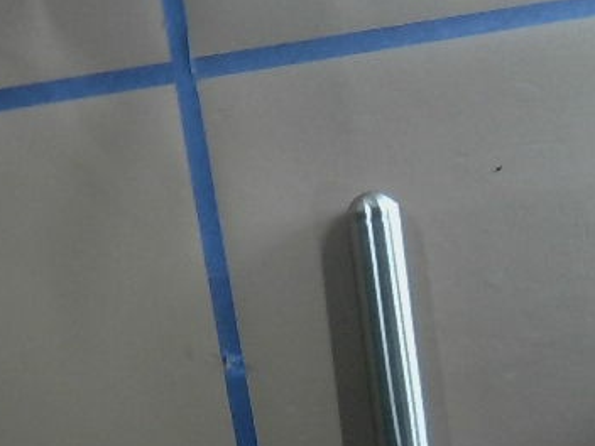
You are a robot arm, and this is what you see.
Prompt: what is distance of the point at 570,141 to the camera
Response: 37.7 cm

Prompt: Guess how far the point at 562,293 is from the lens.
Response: 37.7 cm

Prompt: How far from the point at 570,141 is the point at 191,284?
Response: 18.8 cm

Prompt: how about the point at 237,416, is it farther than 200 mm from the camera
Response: yes

